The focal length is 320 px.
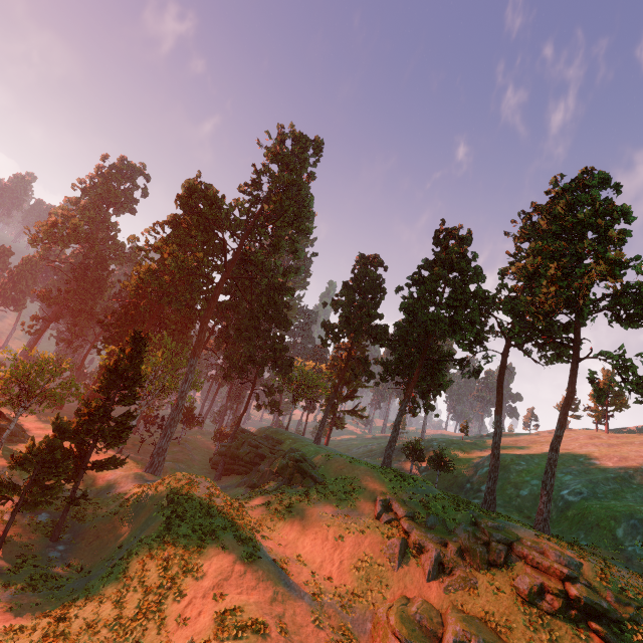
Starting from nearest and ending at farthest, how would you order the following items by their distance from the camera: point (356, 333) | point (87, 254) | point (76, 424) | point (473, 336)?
point (76, 424) → point (473, 336) → point (356, 333) → point (87, 254)

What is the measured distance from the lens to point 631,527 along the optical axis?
1041 inches

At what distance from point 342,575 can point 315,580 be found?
6.66 feet

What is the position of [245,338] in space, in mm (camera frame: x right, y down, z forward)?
(-11458, 2504, 48562)

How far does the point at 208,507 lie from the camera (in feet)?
75.3

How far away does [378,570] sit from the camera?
72.4 ft

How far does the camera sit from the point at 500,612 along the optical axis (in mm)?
18656

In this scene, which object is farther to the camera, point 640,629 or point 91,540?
point 91,540

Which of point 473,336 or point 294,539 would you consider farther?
point 473,336

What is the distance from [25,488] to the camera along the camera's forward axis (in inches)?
861

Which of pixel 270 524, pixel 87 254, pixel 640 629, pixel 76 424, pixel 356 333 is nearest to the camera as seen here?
pixel 640 629

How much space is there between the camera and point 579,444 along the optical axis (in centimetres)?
4631

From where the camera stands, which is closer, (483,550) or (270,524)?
(483,550)

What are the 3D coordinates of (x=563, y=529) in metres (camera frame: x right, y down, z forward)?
(22.07, 19.04, 29.36)

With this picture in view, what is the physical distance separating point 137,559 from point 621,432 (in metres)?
75.0

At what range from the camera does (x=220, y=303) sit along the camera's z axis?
51.1m

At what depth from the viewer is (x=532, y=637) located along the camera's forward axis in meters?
17.3

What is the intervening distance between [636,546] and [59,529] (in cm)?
4426

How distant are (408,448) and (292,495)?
70.9 feet

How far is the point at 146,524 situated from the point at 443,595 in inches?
810

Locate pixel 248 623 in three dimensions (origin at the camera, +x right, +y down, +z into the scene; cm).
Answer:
(-342, 1418, 1510)

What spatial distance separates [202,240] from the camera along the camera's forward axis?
5094 centimetres

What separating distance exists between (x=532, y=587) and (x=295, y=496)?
17782 millimetres
